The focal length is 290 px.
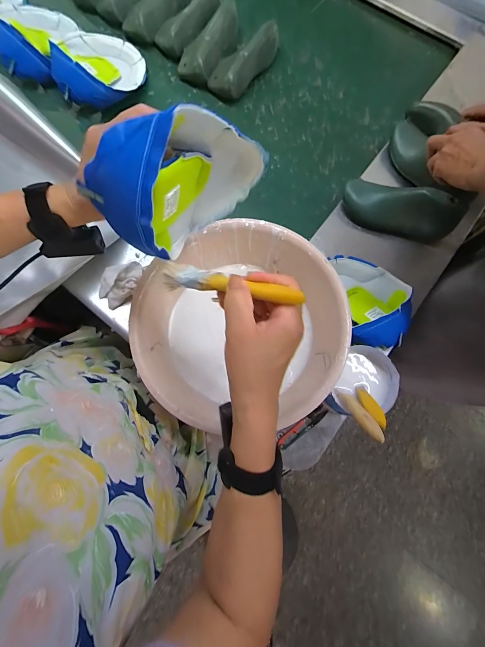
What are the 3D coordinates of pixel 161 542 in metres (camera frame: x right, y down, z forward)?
(-0.078, 0.210, 0.279)

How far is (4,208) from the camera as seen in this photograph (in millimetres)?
297

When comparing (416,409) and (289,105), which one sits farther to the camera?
(416,409)

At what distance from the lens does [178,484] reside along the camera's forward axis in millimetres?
356

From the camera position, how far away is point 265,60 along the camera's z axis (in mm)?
690

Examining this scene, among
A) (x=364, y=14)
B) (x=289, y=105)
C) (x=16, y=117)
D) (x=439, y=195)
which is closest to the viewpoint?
(x=439, y=195)

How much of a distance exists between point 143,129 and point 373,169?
1.952ft

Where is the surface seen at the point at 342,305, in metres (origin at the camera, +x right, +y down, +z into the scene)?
(0.145, -0.026, 0.420)

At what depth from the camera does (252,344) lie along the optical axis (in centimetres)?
24.3

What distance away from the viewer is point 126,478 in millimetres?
267

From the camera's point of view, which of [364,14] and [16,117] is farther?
[364,14]

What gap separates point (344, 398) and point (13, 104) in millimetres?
838

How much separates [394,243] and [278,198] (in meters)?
0.26

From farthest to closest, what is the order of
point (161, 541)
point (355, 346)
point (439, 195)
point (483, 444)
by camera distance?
1. point (483, 444)
2. point (439, 195)
3. point (355, 346)
4. point (161, 541)

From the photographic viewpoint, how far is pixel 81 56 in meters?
0.67

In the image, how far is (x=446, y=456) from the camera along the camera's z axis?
4.116ft

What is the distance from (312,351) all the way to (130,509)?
1.113ft

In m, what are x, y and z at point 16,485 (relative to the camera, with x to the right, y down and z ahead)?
(-0.146, 0.105, 0.188)

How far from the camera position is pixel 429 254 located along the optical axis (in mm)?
584

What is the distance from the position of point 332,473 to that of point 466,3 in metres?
1.54

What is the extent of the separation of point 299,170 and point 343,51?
37.7cm

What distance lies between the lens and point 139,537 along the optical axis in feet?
0.80
